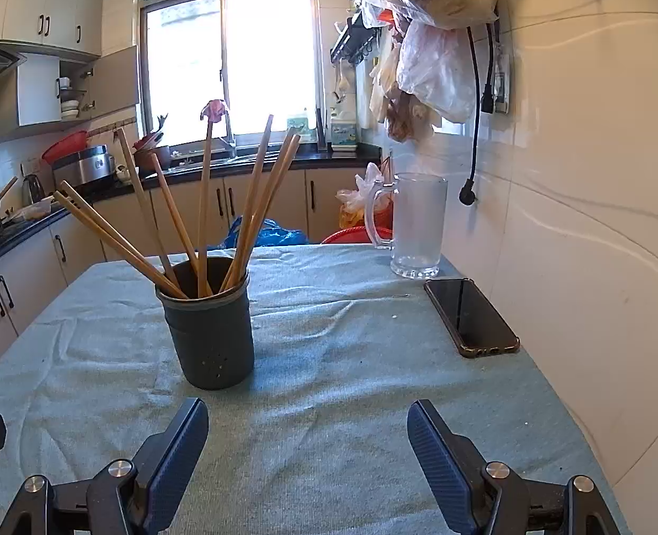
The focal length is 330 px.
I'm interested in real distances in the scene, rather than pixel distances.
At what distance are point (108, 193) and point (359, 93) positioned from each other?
1.375 meters

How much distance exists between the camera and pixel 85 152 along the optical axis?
1.222 m

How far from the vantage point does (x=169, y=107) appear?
176.1cm

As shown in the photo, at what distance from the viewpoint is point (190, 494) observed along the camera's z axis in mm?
172

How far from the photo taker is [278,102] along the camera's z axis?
1.843 meters

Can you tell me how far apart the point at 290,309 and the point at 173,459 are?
1.083 feet

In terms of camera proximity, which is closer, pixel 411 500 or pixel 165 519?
pixel 165 519

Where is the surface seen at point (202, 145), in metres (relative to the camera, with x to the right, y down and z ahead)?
(-0.787, -0.809, 1.872)

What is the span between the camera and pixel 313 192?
57.49 inches

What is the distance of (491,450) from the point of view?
20.8 cm

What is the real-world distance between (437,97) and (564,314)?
0.486 m

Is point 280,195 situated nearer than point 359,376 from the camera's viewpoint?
No

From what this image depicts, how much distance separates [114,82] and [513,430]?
7.925ft

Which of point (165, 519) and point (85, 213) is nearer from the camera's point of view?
point (165, 519)

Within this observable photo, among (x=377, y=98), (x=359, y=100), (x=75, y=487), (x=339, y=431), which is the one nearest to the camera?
(x=75, y=487)

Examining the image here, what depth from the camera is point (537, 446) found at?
0.204 metres

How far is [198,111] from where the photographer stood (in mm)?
1801

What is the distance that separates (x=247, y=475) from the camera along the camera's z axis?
0.193 m

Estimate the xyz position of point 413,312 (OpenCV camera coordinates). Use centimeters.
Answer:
(10.7, 5.5, 39.9)

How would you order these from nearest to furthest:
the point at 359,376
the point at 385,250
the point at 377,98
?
the point at 359,376, the point at 385,250, the point at 377,98

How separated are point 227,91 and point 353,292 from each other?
1.866 meters

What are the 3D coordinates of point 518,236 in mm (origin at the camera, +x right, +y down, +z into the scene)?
(341, -67, 513)

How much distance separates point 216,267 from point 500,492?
0.284 metres
